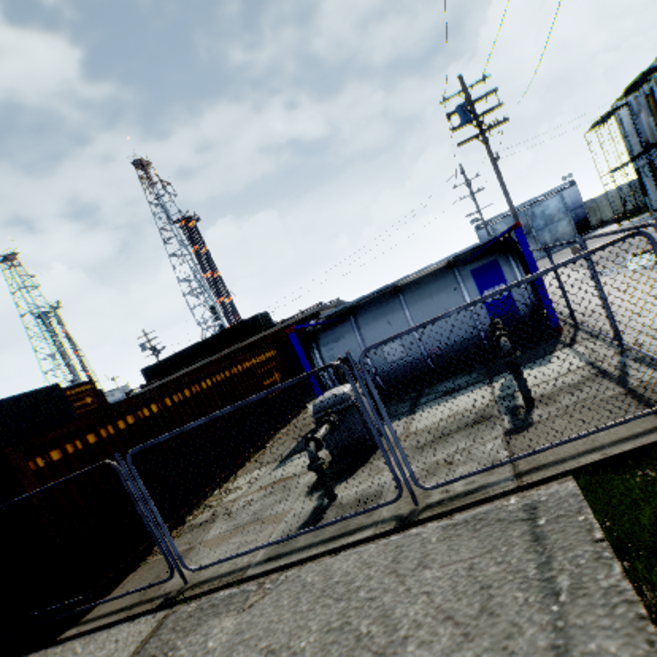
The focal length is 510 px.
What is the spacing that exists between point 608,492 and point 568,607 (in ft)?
8.31

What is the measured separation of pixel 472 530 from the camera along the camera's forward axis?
4.14 metres

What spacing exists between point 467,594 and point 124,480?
18.7 feet

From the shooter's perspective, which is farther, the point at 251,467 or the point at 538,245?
the point at 538,245

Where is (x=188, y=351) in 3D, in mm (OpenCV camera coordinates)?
(-11832, 2235, 44512)

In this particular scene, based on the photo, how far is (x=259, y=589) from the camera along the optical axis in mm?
4930

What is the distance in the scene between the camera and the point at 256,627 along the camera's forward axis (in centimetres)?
422

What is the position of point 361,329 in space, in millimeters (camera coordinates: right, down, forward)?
(960, 93, 14284)

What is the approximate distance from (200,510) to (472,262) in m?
9.21

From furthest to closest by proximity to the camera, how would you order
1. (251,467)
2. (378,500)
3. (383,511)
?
(251,467), (378,500), (383,511)

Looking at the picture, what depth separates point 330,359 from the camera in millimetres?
14509

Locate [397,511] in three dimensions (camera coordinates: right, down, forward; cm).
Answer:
(93, 246, 649)

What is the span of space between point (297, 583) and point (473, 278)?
10.3 m

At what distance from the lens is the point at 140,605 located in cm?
744

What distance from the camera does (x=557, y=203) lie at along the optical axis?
184 feet

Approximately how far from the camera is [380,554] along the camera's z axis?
4483mm

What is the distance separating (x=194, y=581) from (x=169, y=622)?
2.37 meters

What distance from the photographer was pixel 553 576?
3.09 metres

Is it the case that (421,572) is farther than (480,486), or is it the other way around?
(480,486)

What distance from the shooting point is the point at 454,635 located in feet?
9.79

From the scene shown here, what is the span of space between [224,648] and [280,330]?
70.2 feet

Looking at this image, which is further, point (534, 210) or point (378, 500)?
point (534, 210)

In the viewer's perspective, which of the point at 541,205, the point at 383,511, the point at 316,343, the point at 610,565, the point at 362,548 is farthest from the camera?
the point at 541,205
